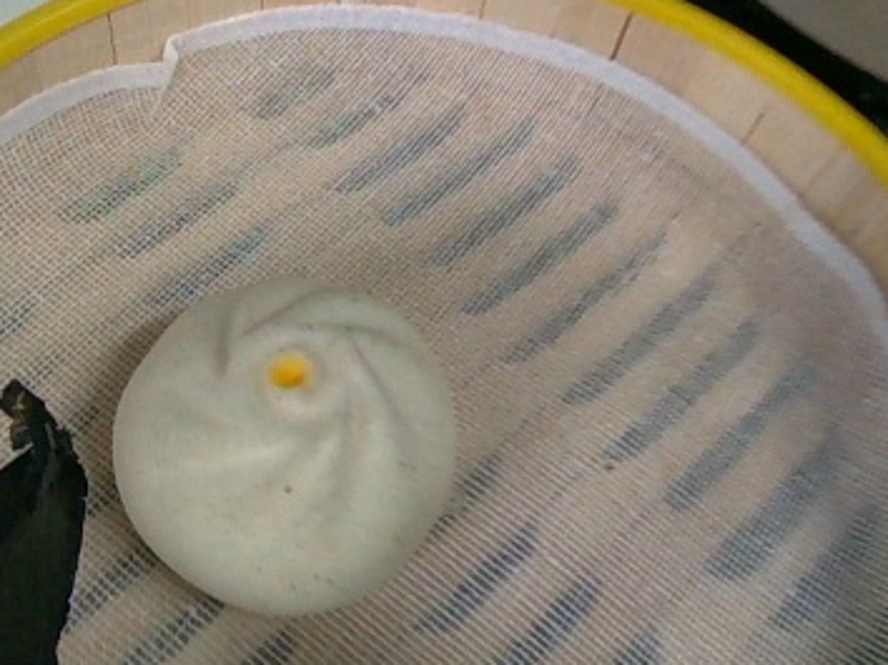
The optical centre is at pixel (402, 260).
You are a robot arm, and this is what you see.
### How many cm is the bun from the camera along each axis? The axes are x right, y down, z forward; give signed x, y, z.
[-1.8, 2.8, 15.1]

